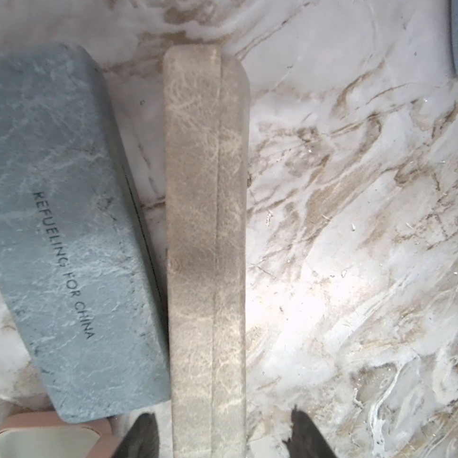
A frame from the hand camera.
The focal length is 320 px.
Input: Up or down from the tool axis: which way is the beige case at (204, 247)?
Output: up
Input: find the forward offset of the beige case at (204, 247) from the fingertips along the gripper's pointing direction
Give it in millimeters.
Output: 35 millimeters
